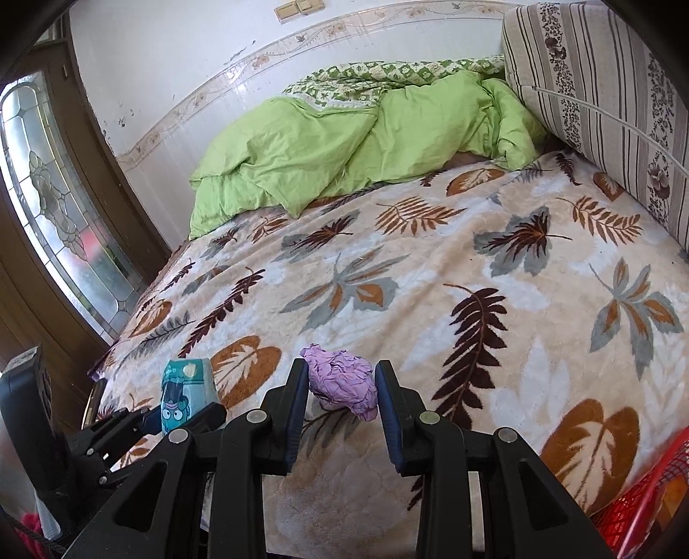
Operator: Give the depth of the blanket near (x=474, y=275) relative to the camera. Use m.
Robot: Around 0.276 metres.
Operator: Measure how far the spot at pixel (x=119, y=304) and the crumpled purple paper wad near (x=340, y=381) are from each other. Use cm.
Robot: Around 117.1 centimetres.
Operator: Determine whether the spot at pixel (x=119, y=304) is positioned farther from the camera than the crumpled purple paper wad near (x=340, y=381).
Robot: Yes.
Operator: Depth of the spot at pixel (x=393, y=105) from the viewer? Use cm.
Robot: Around 55.1 centimetres.
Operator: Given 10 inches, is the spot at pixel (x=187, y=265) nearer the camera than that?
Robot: No.
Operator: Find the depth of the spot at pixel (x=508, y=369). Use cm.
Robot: Around 17.7 centimetres.
